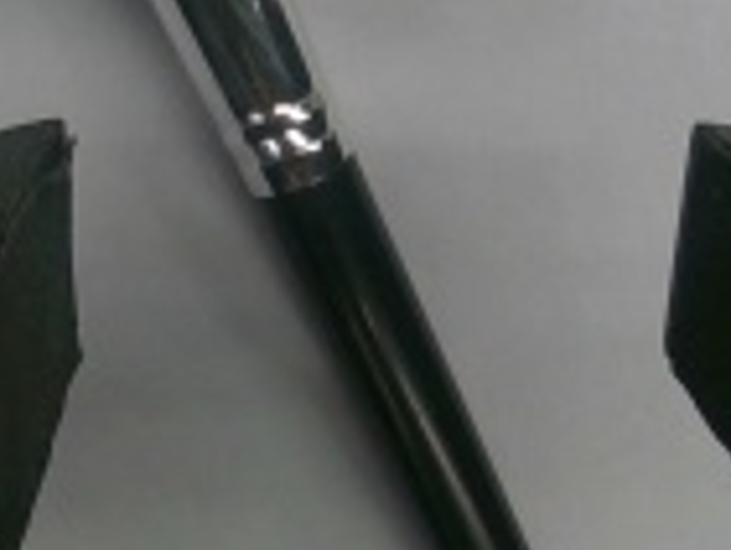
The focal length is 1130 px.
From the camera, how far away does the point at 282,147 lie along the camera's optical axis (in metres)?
0.121

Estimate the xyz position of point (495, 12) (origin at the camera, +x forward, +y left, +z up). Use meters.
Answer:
(0.135, -0.015, 0.032)

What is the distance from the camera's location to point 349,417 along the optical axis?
0.476 feet

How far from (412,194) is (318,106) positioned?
0.070ft

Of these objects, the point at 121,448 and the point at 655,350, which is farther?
the point at 655,350

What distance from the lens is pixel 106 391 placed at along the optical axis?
13.3 cm

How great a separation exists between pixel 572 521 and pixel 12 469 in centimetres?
10.0

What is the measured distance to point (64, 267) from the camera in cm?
9.7

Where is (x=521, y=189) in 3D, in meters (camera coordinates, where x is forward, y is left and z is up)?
(0.143, -0.019, 0.011)

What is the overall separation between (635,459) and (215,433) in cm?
6.0

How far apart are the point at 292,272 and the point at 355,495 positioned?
0.106 feet

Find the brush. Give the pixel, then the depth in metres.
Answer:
(308, 220), 0.124 metres

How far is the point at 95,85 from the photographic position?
12.2 centimetres

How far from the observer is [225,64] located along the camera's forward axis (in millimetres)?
117

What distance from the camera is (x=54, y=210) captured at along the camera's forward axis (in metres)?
0.093

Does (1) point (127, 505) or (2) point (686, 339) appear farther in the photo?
(1) point (127, 505)

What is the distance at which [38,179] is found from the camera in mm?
88
